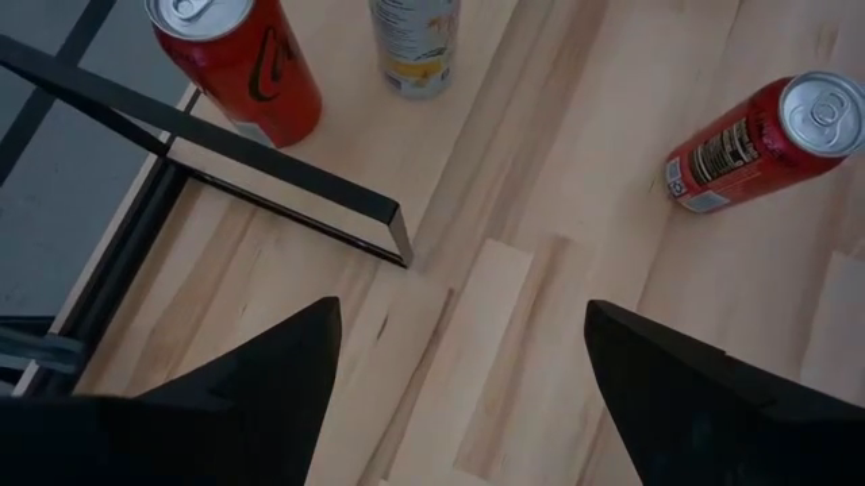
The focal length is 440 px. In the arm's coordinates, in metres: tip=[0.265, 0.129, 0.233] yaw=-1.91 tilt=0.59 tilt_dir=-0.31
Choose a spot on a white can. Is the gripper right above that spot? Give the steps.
White can: at (412, 22)
Spot straight below the gripper: (454, 346)
Offset right in the picture ≈ -0.025 m
Offset up in the picture ≈ 0.177 m
Picture right, in the arm's axes = (cos(yaw), sin(yaw)) = (cos(-1.91), sin(-1.91)) = (-0.333, -0.943)
Picture up, in the arm's axes = (-sin(yaw), cos(yaw)) = (0.943, -0.333)
Move = offset right · picture right + offset up · picture up = -0.025 · (-0.333, -0.943) + 0.177 · (0.943, -0.333) = (0.175, -0.035) m
Goal = tip + move = (0.265, 0.129) + (0.175, -0.035) = (0.440, 0.094) m
Distance to move = √(0.175² + (-0.035)²) = 0.178 m
Lined up (within 0.02 m)? 0.178 ≥ 0.02, so no
